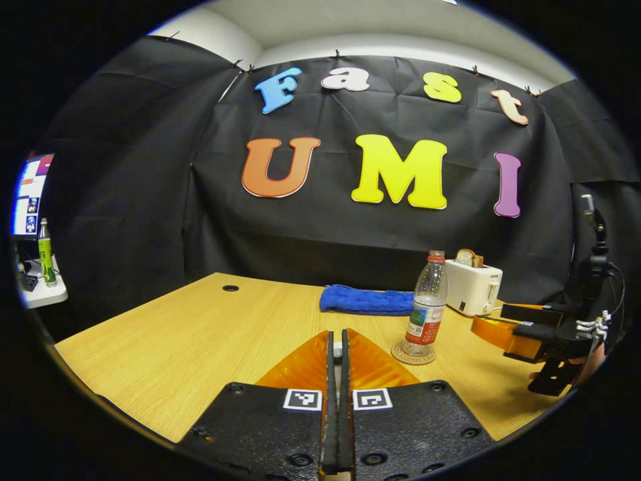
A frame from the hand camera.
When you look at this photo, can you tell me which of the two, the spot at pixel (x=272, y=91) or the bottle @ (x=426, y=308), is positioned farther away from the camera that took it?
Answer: The spot at pixel (x=272, y=91) is farther.
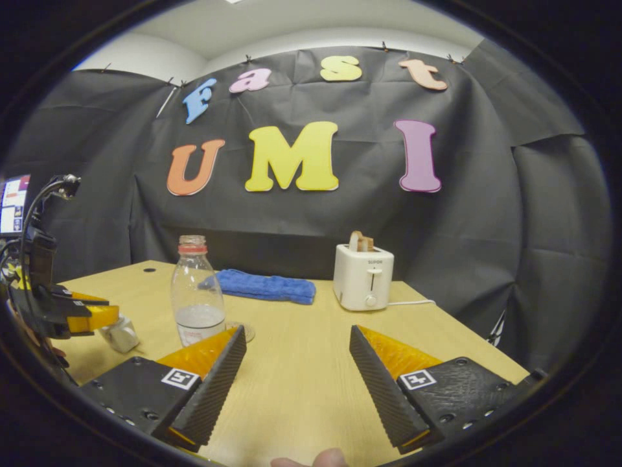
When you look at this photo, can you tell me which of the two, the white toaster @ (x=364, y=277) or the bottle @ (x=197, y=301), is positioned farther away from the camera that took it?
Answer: The white toaster is farther.
